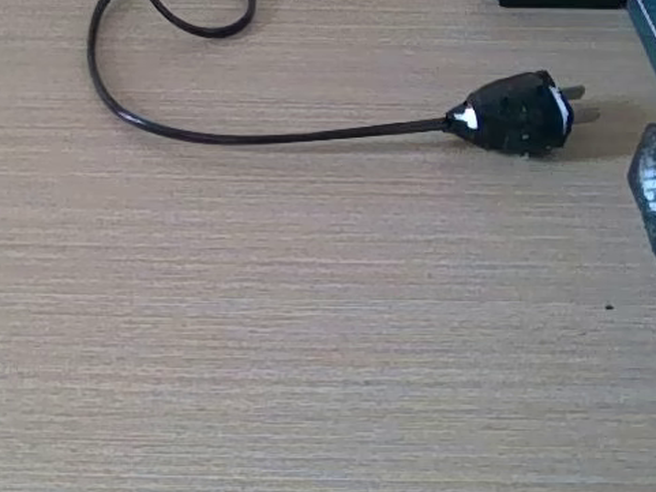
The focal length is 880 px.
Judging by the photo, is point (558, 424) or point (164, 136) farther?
point (164, 136)

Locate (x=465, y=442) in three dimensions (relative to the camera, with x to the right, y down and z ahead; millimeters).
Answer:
(38, 56, 263)

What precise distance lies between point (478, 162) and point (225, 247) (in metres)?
0.101

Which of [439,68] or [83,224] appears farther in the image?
[439,68]

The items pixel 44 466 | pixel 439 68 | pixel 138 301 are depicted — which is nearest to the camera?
pixel 44 466

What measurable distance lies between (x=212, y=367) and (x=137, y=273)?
44mm

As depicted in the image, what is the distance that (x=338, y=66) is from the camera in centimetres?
36.0

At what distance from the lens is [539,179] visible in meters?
0.330

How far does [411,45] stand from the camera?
37.2 centimetres

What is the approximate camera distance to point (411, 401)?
0.269 m

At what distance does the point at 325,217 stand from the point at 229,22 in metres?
0.115

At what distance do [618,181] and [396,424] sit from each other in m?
0.134

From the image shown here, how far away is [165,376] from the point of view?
0.265 m

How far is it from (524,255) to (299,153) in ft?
0.287

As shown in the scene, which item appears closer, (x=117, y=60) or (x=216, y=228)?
(x=216, y=228)

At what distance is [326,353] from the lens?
27.6 centimetres

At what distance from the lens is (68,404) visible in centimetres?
25.6

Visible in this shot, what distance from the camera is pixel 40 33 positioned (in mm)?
359

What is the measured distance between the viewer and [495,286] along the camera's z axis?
0.978 ft

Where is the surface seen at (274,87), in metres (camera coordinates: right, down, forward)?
(-0.022, -0.064, 0.349)

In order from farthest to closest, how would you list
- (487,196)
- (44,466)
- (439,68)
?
(439,68)
(487,196)
(44,466)

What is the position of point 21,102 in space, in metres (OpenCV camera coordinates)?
(-0.121, -0.056, 0.332)

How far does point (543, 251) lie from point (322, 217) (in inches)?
2.98
